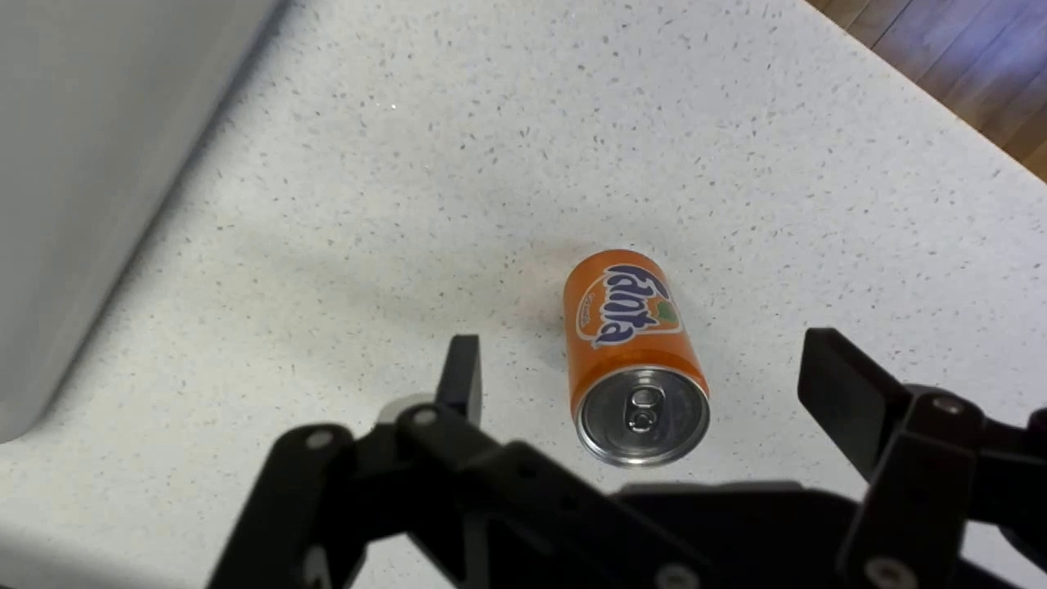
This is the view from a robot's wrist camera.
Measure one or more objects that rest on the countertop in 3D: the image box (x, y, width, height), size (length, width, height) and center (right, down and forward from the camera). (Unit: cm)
- orange Fanta can: [564, 250, 146, 216], [5.3, 5.2, 10.5], [4.8, 2.0, 28.1] cm

